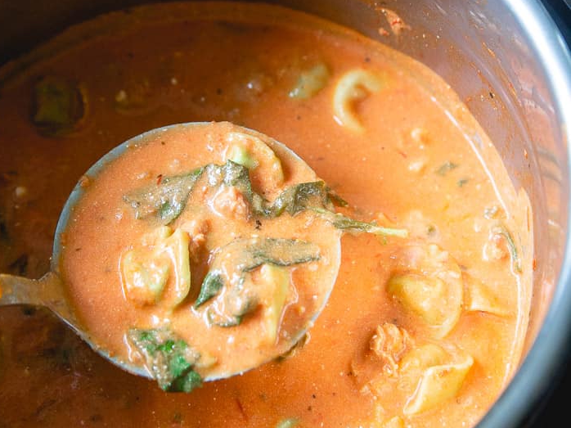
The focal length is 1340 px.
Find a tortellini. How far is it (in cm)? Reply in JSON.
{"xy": [429, 286], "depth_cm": 42.6}
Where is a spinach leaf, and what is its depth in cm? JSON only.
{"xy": [248, 262], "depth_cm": 40.7}
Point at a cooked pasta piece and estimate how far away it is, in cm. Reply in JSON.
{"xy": [353, 96], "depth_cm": 47.2}
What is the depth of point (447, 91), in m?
0.467
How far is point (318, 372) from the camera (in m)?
0.417
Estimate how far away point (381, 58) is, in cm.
48.2
